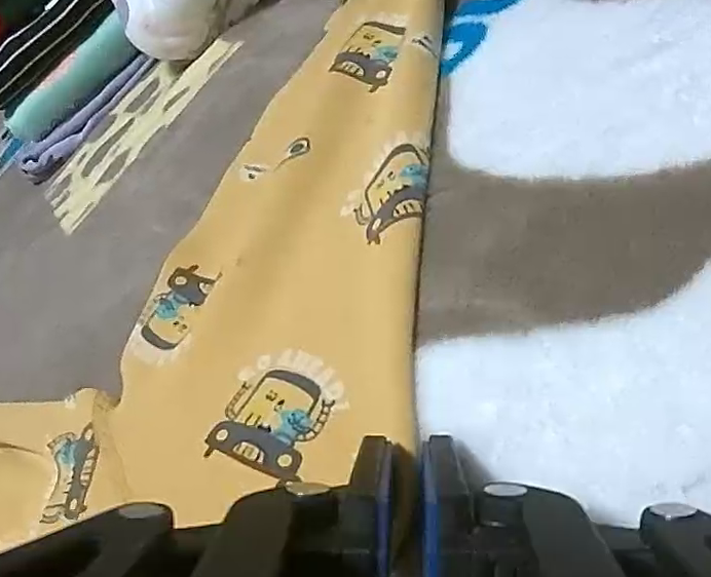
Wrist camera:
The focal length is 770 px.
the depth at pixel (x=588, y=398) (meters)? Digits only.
0.135
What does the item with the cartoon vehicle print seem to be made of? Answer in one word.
Fabric
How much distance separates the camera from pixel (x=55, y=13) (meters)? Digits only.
0.468
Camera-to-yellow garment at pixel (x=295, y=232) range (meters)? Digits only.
0.215
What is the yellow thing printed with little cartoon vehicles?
It is a piece of yellow fabric that looks like a folded garment.
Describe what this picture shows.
A black gripper is positioned over a folded yellow cloth with cartoon vehicle prints, lying on a soft grey-brown and white surface with some rolled or folded fabrics in the upper left corner.
